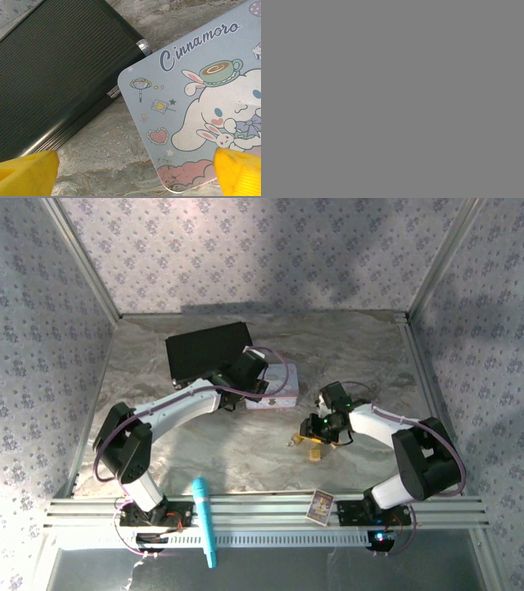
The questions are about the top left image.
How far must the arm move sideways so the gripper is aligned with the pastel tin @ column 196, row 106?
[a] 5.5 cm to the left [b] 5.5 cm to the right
[b] 5.5 cm to the right
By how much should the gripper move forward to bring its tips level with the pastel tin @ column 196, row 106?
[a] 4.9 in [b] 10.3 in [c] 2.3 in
[c] 2.3 in
